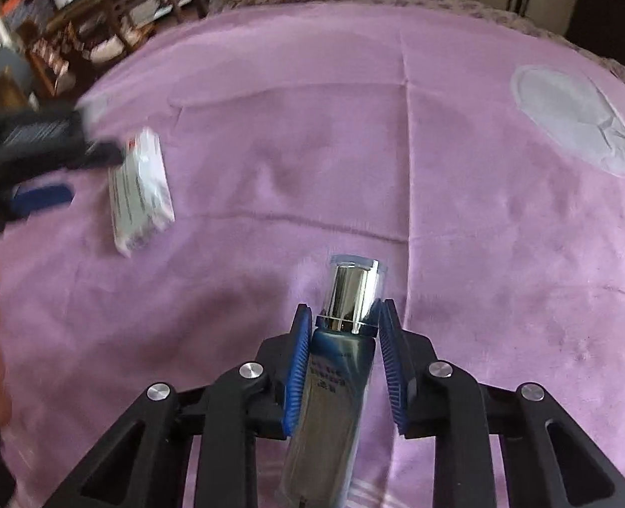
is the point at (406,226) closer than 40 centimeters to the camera Yes
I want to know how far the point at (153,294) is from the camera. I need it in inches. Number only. 6.6
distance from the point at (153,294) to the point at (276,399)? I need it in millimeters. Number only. 130
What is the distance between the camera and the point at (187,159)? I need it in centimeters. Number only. 21.4
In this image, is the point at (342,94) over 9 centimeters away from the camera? Yes
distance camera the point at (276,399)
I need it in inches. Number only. 2.9
